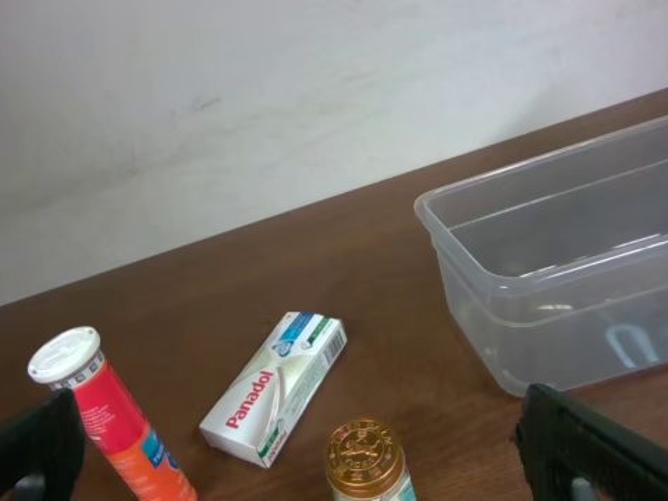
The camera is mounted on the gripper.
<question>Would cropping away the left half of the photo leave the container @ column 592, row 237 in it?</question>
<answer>yes</answer>
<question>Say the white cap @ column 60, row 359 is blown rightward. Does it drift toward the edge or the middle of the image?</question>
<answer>the middle</answer>
